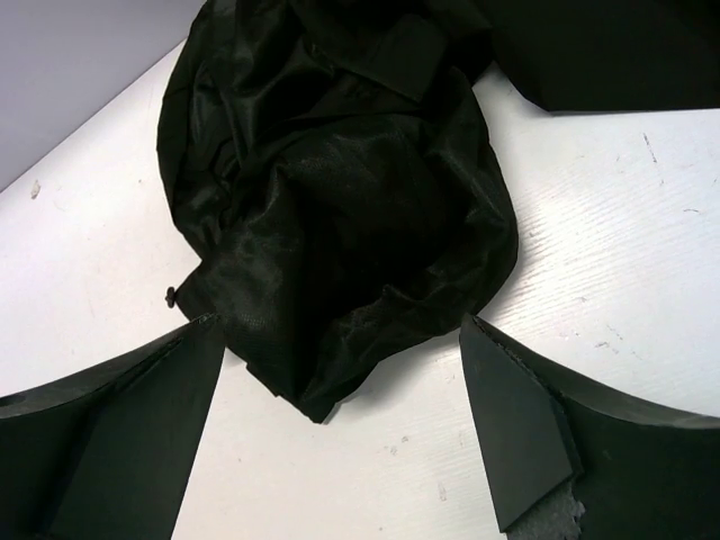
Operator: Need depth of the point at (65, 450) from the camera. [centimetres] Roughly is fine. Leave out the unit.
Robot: 7
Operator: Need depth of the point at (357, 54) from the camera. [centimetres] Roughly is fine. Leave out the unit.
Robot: 43
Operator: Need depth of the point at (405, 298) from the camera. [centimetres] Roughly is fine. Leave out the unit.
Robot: 33
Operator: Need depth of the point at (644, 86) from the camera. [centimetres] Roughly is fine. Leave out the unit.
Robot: 34
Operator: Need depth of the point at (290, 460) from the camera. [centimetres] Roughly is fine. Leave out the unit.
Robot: 44
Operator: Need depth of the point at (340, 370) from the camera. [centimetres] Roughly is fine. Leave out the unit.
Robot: 35
